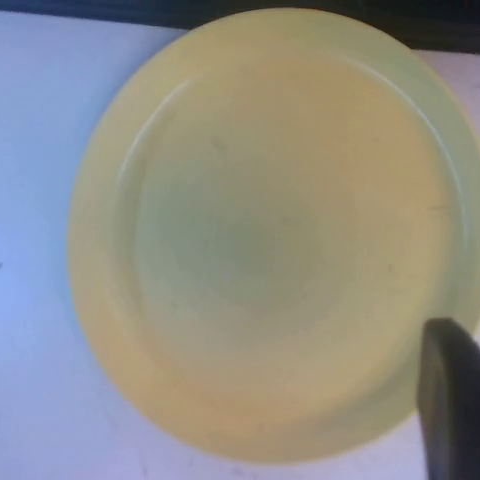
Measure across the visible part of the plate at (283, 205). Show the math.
Real size ≈ 19.4 cm
Opposite edges: (144, 414), (412, 54)
Size in pixels = √((412 - 144)² + (414 - 54)²) = 449 px
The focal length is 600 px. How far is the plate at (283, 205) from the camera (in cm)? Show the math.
Distance = focal length · real size / size in pixels = 600 · 19.4 / 449 = 25.9 cm
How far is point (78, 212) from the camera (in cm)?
29.8
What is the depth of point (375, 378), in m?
0.249
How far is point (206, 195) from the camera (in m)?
0.284
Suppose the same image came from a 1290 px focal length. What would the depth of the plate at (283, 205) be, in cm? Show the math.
Distance = focal length · real size / size in pixels = 1290 · 19.4 / 449 = 55.7 cm
